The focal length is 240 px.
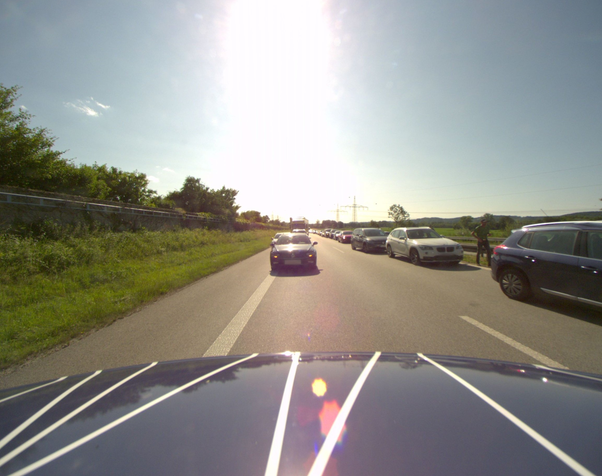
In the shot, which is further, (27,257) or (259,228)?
(259,228)

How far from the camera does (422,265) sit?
371 inches

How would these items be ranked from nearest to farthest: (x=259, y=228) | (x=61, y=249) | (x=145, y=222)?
(x=61, y=249), (x=145, y=222), (x=259, y=228)

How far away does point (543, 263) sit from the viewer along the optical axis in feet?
14.2

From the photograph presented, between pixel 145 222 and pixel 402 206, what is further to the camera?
pixel 402 206

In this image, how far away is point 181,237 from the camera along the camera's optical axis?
48.8 feet

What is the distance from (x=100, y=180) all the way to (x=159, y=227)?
12.1ft

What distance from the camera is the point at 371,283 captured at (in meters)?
7.26

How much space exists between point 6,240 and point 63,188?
348cm

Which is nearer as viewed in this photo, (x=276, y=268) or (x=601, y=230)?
(x=601, y=230)

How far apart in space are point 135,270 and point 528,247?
11703 millimetres

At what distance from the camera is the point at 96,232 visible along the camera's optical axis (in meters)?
9.68

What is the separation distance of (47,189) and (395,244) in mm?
14567

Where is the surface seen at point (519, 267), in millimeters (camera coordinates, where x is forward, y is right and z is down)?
(4706, 4264, 567)

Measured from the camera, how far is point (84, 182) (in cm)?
1027

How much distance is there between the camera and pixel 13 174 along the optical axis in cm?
755

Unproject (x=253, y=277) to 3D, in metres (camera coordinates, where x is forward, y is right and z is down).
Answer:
(8.93, -1.78, 1.46)

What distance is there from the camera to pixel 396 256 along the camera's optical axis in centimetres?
1147

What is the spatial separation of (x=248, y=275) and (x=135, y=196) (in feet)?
32.9

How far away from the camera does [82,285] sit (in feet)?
22.3

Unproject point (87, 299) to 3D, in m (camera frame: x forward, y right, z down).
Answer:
(6.35, -5.74, 1.63)

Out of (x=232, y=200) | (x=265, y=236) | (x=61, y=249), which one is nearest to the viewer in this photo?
(x=61, y=249)

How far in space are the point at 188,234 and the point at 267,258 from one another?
6.03 metres
